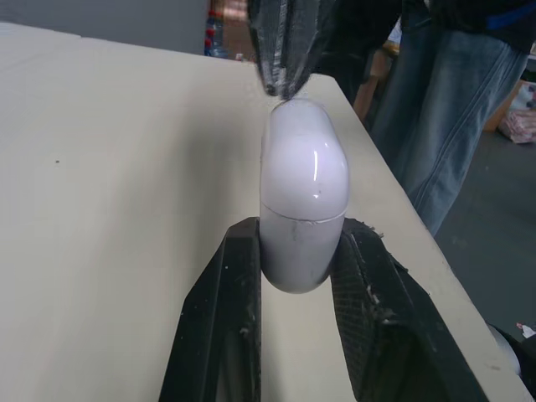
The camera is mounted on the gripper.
The width across the earbud case seen at [302, 192] works out to 19 millimetres.
The estimated length of the earbud case seen at [302, 192] is 49 millimetres.
In camera coordinates, the earbud case seen at [302, 192] has a depth of 67 millimetres.
